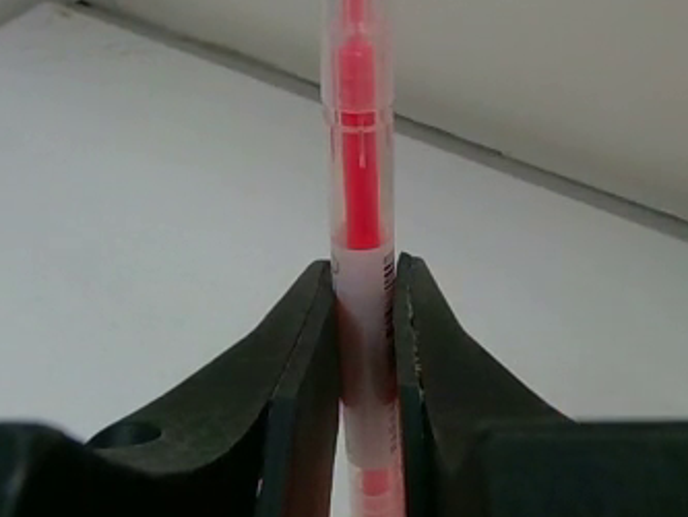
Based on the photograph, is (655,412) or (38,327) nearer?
(655,412)

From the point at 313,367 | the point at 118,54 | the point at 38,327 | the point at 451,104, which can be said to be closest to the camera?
the point at 313,367

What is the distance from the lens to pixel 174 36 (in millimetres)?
810

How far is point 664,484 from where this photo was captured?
0.032 meters

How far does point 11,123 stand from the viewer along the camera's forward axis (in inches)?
29.18

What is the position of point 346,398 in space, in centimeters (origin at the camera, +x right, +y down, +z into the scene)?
(0.1, 2.2, 13.4)

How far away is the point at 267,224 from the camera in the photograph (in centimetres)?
56.8

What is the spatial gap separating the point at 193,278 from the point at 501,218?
204 mm

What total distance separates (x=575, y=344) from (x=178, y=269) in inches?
10.35

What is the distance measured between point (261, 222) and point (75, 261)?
0.133m

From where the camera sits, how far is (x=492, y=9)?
1.621ft

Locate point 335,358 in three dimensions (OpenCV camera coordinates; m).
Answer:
(-0.001, 0.014, 0.122)

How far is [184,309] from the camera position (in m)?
0.528

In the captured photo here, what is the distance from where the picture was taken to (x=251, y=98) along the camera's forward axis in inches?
27.09

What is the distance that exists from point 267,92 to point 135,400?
0.304 m

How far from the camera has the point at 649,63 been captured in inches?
17.19

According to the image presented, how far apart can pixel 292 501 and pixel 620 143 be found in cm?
45.7

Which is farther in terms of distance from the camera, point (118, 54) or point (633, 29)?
point (118, 54)

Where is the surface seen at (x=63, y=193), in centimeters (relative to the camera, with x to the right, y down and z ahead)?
(-21.7, -5.1, 64.6)

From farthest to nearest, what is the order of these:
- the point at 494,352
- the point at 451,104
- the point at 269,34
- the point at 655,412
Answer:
1. the point at 269,34
2. the point at 451,104
3. the point at 494,352
4. the point at 655,412

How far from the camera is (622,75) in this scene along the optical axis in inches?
17.97

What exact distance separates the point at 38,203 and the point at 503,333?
38.2 centimetres

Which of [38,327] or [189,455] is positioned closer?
[189,455]
